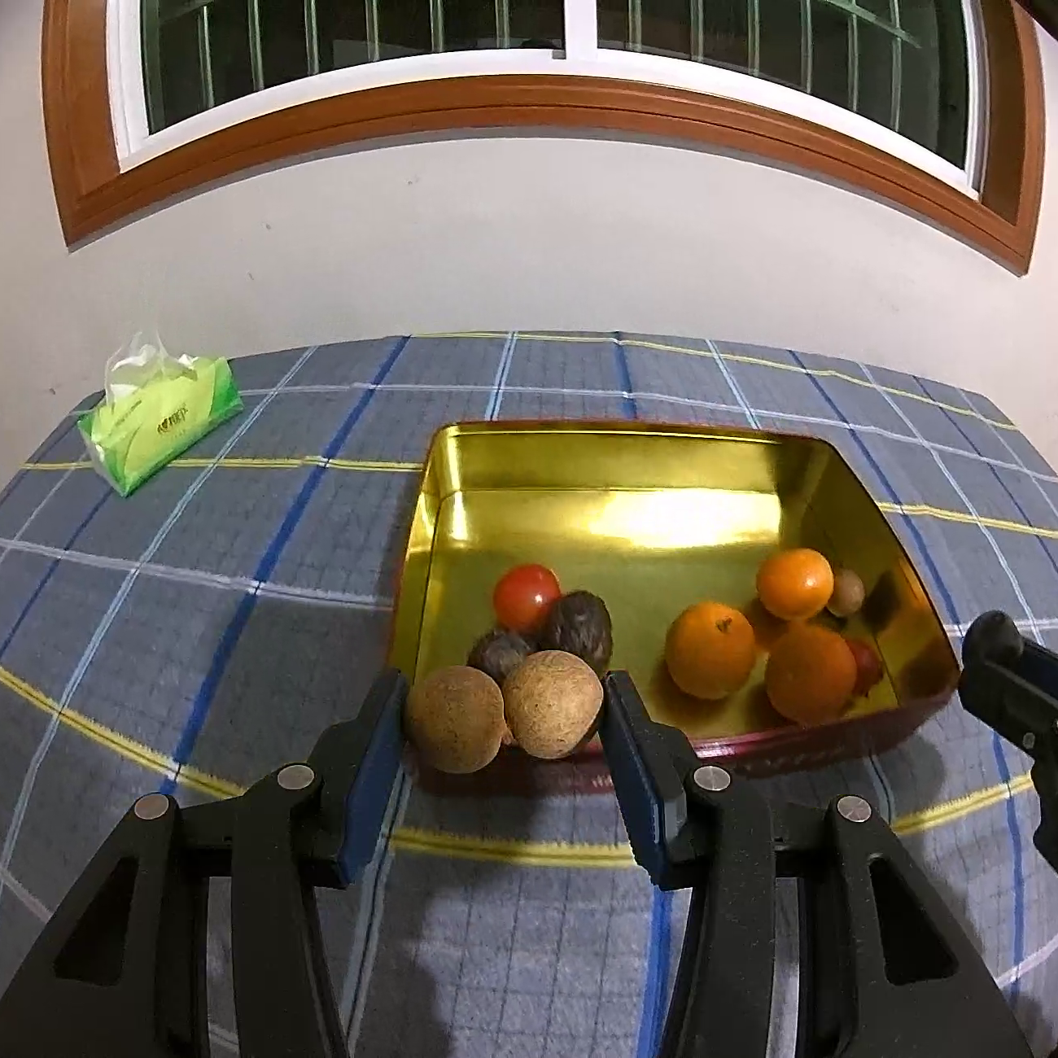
If both were moved onto an empty tray, which would take up more of its surface, the green tissue pack at (x=162, y=402) or the small brown fruit at (x=456, y=729)?
Answer: The green tissue pack
Within the frame, could more equal-width items be lined up side by side to the left of the green tissue pack at (x=162, y=402) than to its right?
Answer: No
If this were one lens of a stereo pair, which would show the larger disparity between left and right images: the green tissue pack at (x=162, y=402) or the small brown fruit at (x=456, y=729)?
Answer: The small brown fruit
In the OpenGL convention, where the camera looks down the negative z axis, which object has the more negative z value, the small brown fruit at (x=456, y=729) or the green tissue pack at (x=162, y=402)?
Answer: The green tissue pack
In top-left-origin pixel coordinates, is the y of the small brown fruit at (x=456, y=729) minus the y of the green tissue pack at (x=162, y=402) negative or positive?
Answer: Positive
Which way, right or left, should you tell someone standing in front of the camera and facing it to turn so the green tissue pack at (x=162, y=402) is straight ahead?
Answer: Right
